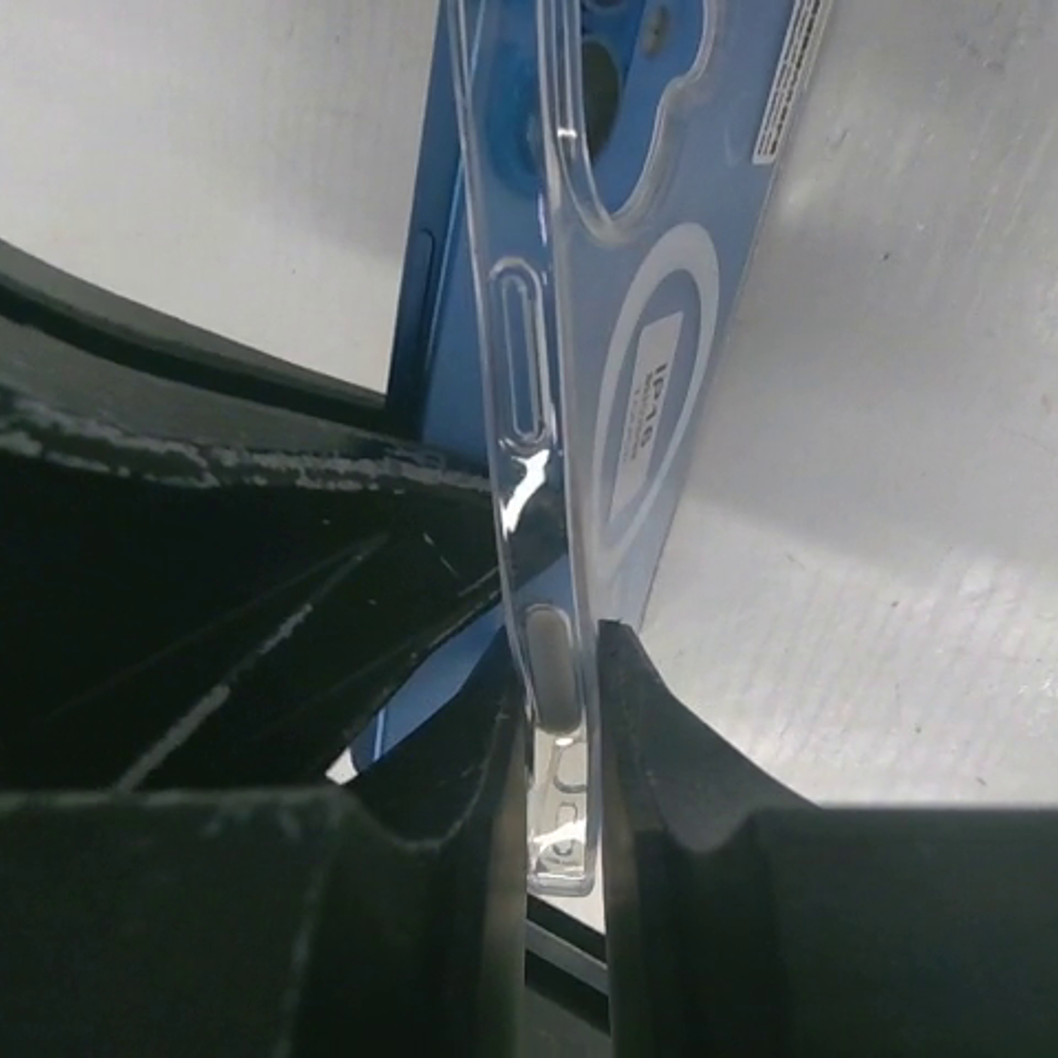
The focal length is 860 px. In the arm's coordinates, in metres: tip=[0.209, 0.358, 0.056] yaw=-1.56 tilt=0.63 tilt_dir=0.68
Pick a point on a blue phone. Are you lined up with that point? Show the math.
Blue phone: pixel (430, 309)
Where the gripper would land, going straight down: (650, 552)
Offset right in the picture ≈ -0.011 m
Offset up in the picture ≈ 0.058 m
Picture right, in the arm's axes = (cos(yaw), sin(yaw)) = (cos(-1.56), sin(-1.56)) = (0.011, -1.000)
Picture up, in the arm's axes = (-sin(yaw), cos(yaw)) = (1.000, 0.011)
Move = offset right × picture right + offset up × picture up = -0.011 × (0.011, -1.000) + 0.058 × (1.000, 0.011) = (0.058, 0.012) m
New position = tip + move = (0.209, 0.358) + (0.058, 0.012) = (0.267, 0.370) m
Distance to move = √(0.058² + 0.012²) = 0.059 m
Lined up (within 0.02 m)? 0.059 ≥ 0.02, so no
